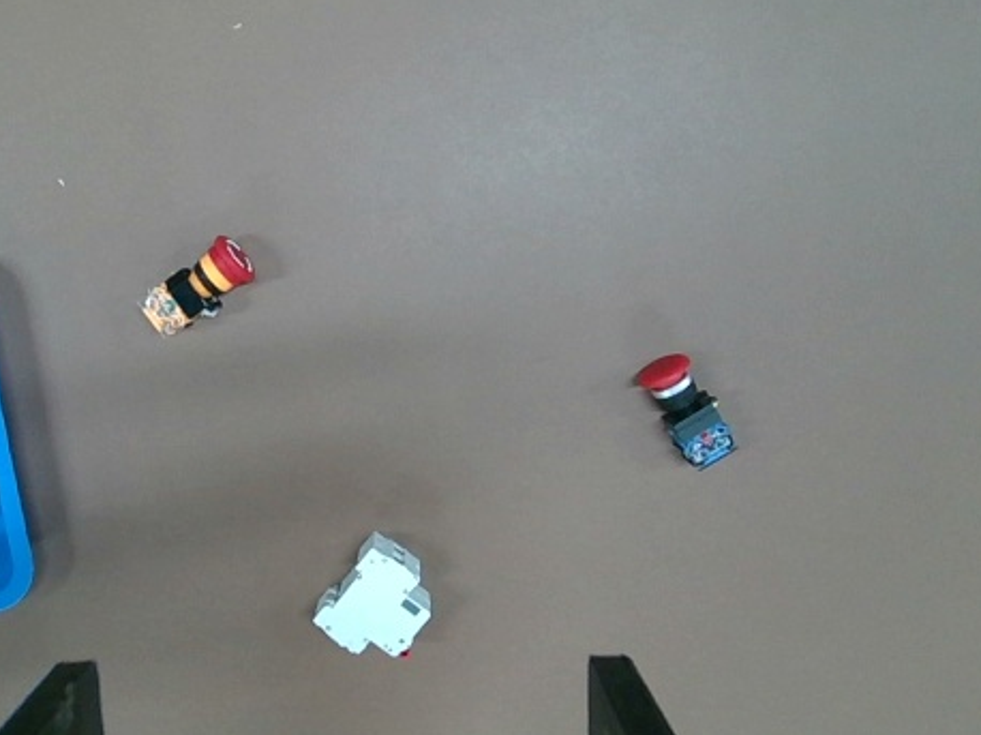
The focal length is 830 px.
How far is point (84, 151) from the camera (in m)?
0.586
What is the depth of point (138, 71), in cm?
57.6
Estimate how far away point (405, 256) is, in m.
0.592
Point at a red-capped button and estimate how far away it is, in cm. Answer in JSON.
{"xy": [667, 369], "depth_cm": 57.3}
